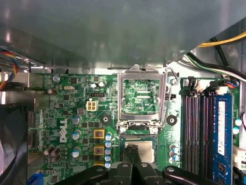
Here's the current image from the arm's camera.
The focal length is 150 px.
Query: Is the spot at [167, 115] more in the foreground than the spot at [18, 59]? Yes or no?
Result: no
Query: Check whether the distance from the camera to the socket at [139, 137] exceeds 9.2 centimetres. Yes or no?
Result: yes
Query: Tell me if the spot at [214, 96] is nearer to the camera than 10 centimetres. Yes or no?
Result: no
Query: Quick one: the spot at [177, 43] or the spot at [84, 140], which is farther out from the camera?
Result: the spot at [84, 140]
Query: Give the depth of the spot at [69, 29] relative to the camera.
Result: 7.5 centimetres
